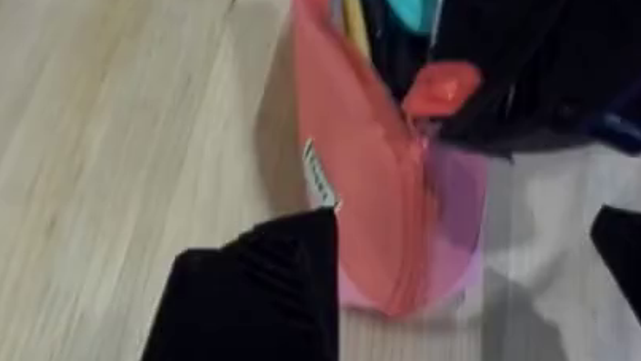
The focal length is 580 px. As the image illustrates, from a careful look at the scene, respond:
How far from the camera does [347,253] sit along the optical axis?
26.7cm

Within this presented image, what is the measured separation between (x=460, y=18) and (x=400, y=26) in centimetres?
14.9

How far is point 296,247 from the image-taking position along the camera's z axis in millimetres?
143

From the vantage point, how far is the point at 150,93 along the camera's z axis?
1.084 ft

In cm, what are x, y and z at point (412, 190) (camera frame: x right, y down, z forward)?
(3.6, 0.4, 22.5)

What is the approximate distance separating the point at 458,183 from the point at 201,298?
0.525 feet

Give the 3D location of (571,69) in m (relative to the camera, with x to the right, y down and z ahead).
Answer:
(0.060, -0.026, 0.136)

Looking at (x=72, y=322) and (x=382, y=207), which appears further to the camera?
(x=72, y=322)

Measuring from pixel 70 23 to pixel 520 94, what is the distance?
0.932ft

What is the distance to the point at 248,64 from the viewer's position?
0.343m

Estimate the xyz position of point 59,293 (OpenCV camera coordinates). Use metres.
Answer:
(-0.126, 0.055, 0.284)

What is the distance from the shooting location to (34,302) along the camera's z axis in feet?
0.922

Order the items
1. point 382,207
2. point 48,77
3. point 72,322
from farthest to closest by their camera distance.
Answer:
point 48,77
point 72,322
point 382,207

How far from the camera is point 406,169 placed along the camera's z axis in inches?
8.89

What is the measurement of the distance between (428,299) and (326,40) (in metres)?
0.124

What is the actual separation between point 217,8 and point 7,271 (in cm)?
18.8

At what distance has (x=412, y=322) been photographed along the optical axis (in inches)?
11.49

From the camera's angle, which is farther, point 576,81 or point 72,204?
point 72,204

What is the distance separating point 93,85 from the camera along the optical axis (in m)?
0.330

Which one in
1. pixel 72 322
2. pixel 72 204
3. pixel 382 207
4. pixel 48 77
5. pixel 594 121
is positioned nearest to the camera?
pixel 594 121

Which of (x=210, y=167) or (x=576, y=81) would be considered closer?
(x=576, y=81)

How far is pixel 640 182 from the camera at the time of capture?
0.335 metres

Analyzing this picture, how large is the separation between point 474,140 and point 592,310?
182mm
